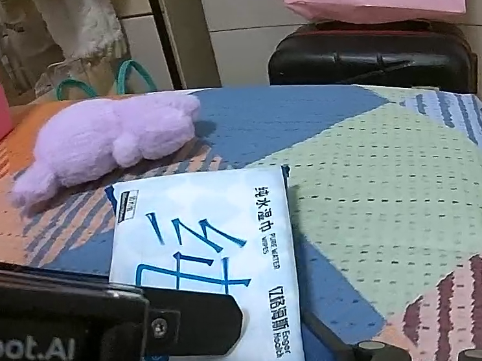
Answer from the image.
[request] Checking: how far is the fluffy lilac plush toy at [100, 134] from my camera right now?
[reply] ~258 mm
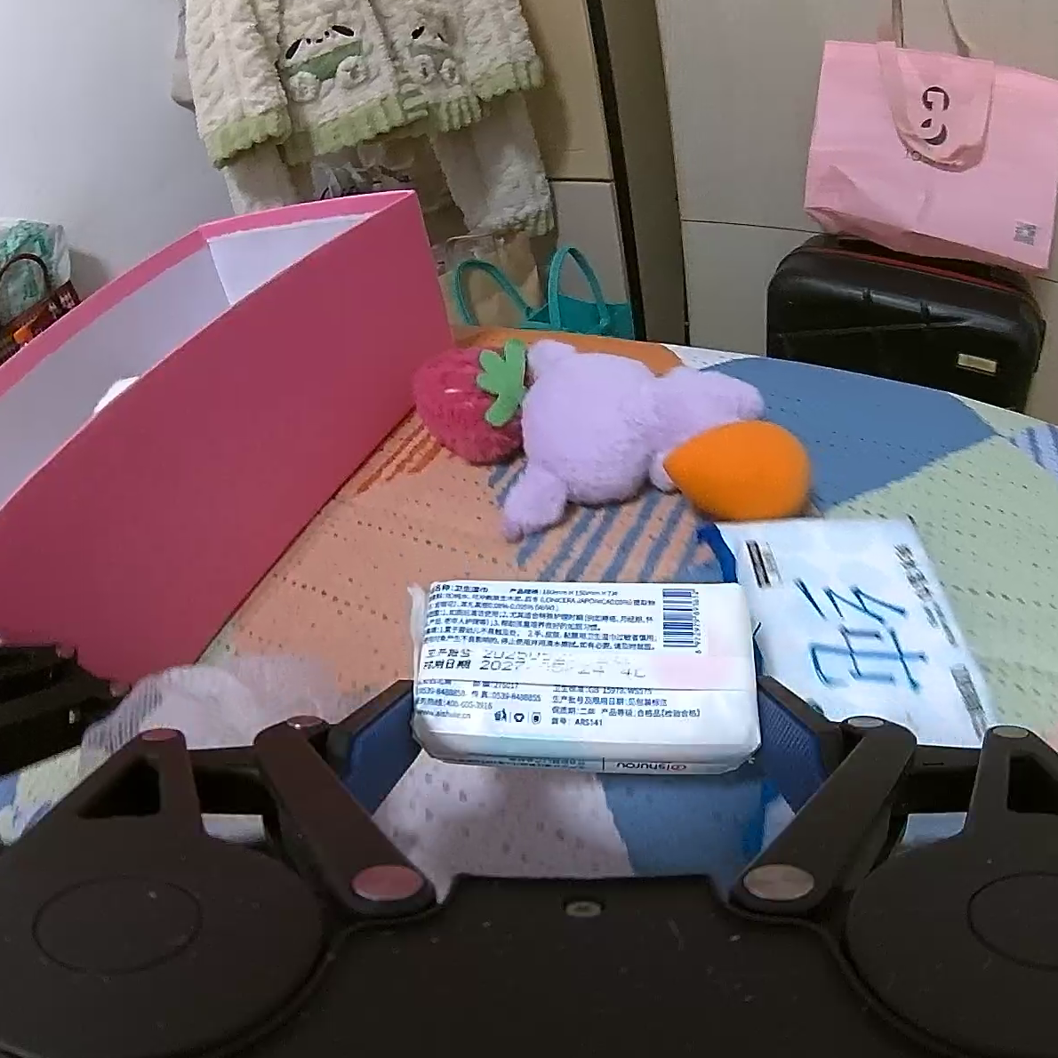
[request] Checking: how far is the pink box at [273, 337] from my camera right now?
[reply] ~241 mm
